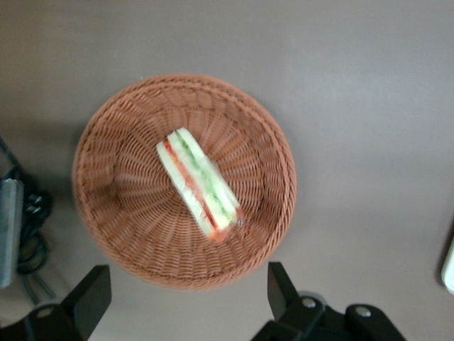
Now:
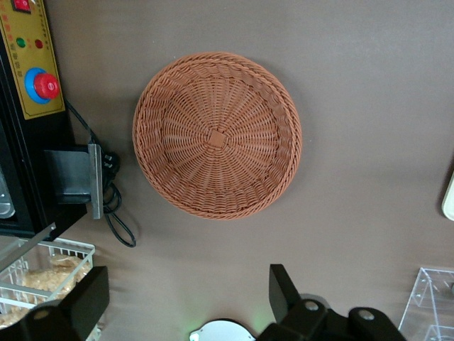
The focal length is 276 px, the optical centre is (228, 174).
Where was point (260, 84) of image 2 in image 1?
[249, 120]
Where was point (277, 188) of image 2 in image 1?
[262, 250]
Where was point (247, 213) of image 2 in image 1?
[220, 280]
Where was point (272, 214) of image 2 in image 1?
[249, 279]
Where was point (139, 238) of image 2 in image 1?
hidden
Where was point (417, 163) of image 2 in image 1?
[416, 224]
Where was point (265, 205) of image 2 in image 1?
[245, 271]
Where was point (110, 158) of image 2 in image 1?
[38, 198]
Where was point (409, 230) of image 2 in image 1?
[406, 301]
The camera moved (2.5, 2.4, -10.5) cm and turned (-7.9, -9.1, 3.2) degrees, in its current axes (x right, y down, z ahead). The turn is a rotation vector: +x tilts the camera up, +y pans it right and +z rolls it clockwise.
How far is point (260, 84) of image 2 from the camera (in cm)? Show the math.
Match in image 1: (249, 120)
Lens distortion: small
Corrected for the turn = (249, 120) rotated by (7.9, 9.1, -3.2) degrees = (291, 75)
Shift in x = 291 - 260 = 31 px
Pixels from centre = 291 - 228 = 63 px
Depth = (focal length · move right - pixels from centre · move ahead) / shift = (276 · 2.5 - 63 · (-10.5)) / 31 = (690 - (-661.5)) / 31 = 1351.5 / 31 = 43.6 cm
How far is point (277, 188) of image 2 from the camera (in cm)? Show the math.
Match in image 1: (262, 250)
Lens distortion: small
Corrected for the turn = (262, 250) rotated by (7.9, 9.1, -3.2) degrees = (309, 209)
Shift in x = 309 - 277 = 32 px
Pixels from centre = 309 - 228 = 81 px
Depth = (focal length · move right - pixels from centre · move ahead) / shift = (276 · 2.5 - 81 · (-10.5)) / 32 = (690 - (-850.5)) / 32 = 1540.5 / 32 = 48.1 cm
